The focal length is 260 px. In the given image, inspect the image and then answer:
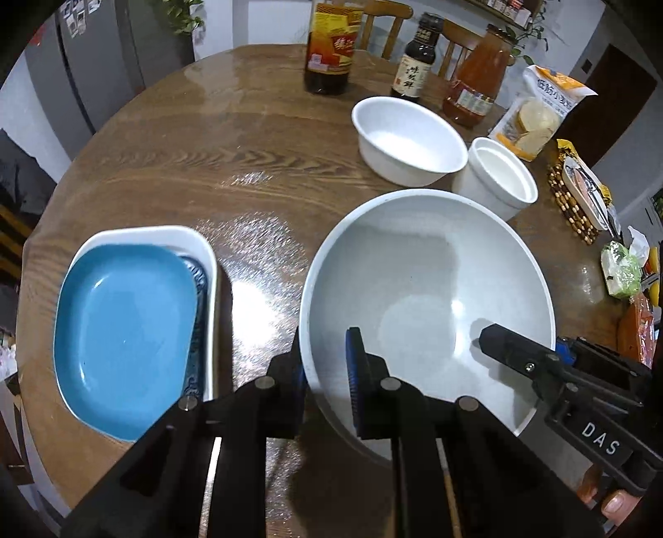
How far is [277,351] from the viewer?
0.520 ft

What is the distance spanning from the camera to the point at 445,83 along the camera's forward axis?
0.41 metres

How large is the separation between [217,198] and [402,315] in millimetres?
176

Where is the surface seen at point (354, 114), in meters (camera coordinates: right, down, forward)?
(0.019, -0.140, 0.196)

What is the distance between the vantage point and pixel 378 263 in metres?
0.14

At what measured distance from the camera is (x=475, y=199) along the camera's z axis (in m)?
0.20

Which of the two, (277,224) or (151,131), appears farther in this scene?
(151,131)

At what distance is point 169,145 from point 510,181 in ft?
1.26

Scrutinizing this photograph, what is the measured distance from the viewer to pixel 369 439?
0.07 meters

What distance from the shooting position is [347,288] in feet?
0.43

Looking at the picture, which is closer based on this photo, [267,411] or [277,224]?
[267,411]

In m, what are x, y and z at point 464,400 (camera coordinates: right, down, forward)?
(0.041, 0.041, 0.065)

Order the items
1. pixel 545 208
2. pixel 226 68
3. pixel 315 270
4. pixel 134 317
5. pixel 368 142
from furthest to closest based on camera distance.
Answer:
pixel 226 68 > pixel 545 208 > pixel 368 142 > pixel 134 317 > pixel 315 270

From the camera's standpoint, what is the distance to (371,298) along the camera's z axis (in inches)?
5.65

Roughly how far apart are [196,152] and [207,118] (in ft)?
0.23

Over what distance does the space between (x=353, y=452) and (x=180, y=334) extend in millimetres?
136

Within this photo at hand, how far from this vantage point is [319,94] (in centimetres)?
29.0

